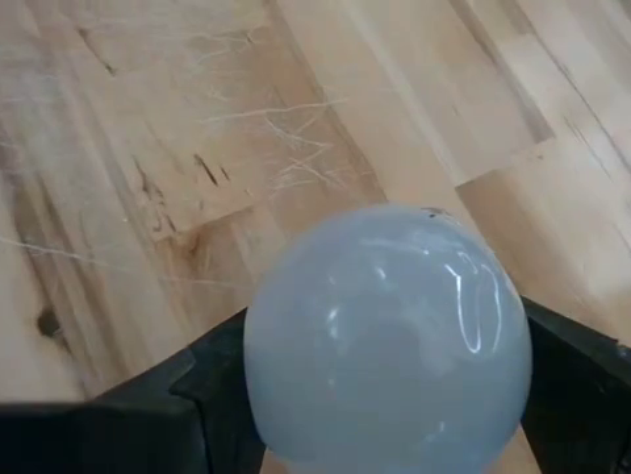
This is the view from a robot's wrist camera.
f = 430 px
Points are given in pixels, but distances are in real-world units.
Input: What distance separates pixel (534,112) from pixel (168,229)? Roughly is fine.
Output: The Euclidean distance from pixel (534,112) to pixel (168,229) measures 207 millimeters.
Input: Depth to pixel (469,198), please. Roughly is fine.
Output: From where the picture was taken, pixel (469,198) is about 201 millimeters away.
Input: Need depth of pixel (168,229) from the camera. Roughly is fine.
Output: The distance from the camera to pixel (168,229) is 162 millimeters.
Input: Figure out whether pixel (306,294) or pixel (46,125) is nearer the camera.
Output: Between pixel (46,125) and pixel (306,294), the lens is nearest to pixel (306,294).
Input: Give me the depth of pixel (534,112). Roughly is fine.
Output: Pixel (534,112) lies at roughly 235 millimeters from the camera.
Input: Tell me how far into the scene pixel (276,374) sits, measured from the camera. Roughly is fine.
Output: The depth at pixel (276,374) is 75 millimeters.
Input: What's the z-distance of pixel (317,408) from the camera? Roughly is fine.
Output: Looking through the camera, pixel (317,408) is about 73 millimeters away.
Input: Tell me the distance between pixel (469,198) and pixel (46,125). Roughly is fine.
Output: The straight-line distance between pixel (469,198) and pixel (46,125) is 179 millimeters.
